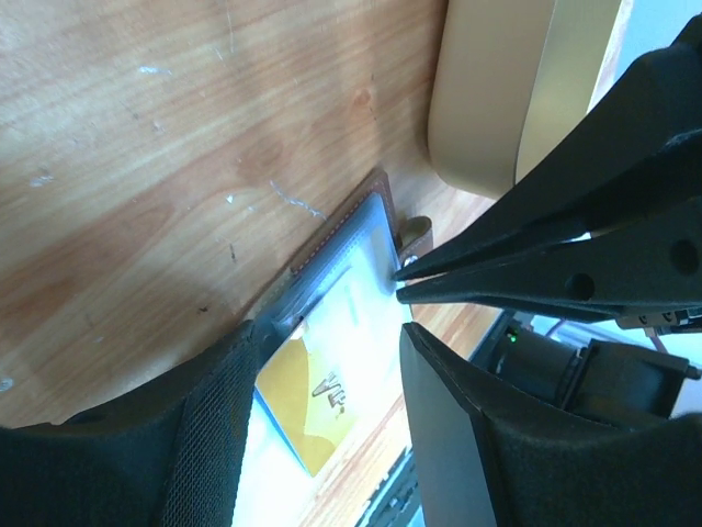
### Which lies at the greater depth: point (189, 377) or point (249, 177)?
It would be point (249, 177).

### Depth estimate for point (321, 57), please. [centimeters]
The camera is 14.2 centimeters from point (321, 57).

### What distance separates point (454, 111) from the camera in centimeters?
About 18.5 centimeters.

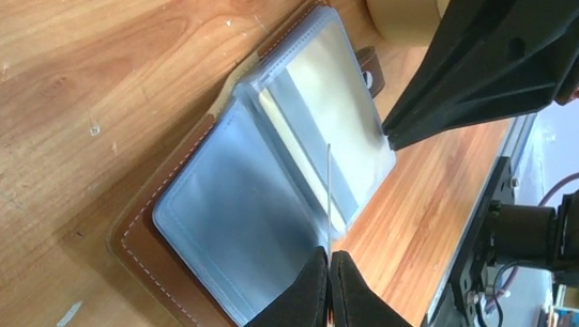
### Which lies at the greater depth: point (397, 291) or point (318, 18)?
It would be point (397, 291).

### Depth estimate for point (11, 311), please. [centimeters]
The camera is 12.5 centimeters from point (11, 311).

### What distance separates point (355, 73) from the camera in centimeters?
About 21.8 centimeters.

